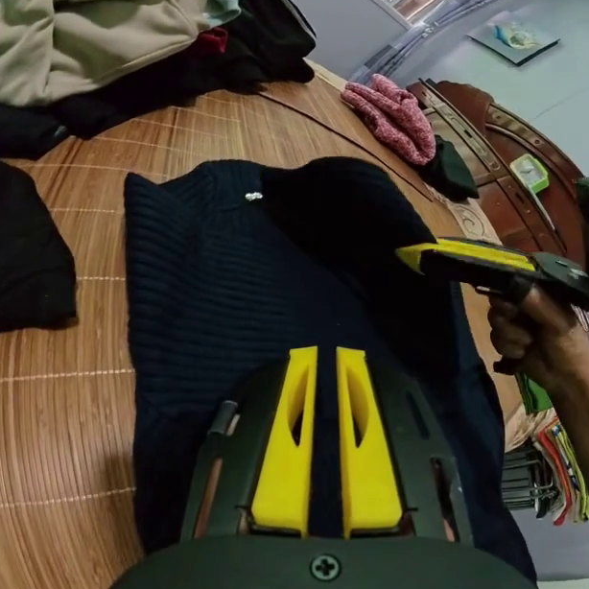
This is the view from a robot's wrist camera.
(1) In this picture, how far from the camera is point (515, 460)? Report lengths in millimetres. Format: JSON
Solution: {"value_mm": 566}
(2) nearer the camera? point (91, 414) or point (261, 332)
Format: JSON
Solution: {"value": "point (91, 414)"}
(3) Compute the depth of point (294, 519) in camera coordinates. Report lengths in millimetres. Format: JSON
Solution: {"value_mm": 50}
(4) For the log: distance between point (261, 332) and point (91, 414)? Report lengths in millimetres. Format: JSON
Solution: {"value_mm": 114}
